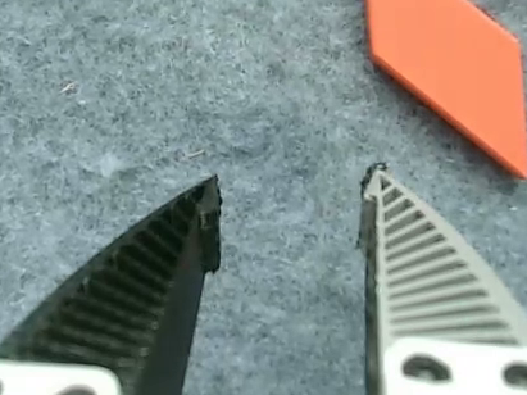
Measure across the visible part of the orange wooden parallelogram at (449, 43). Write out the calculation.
Physical size: about 2.6 cm
Opposite edges: (412, 91), (478, 8)
Size in the image = sqrt((478 - 412)^2 + (91 - 8)^2) = 106 px
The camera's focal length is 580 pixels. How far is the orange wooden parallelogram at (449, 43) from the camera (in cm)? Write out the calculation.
Depth = focal length * physical size / size in the image = 580 * 2.6 / 106 = 14.2 cm
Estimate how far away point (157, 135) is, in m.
0.158
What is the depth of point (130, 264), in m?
0.100
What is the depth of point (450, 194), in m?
0.150
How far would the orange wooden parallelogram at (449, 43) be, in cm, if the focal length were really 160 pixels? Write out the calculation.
Depth = focal length * physical size / size in the image = 160 * 2.6 / 106 = 3.9 cm
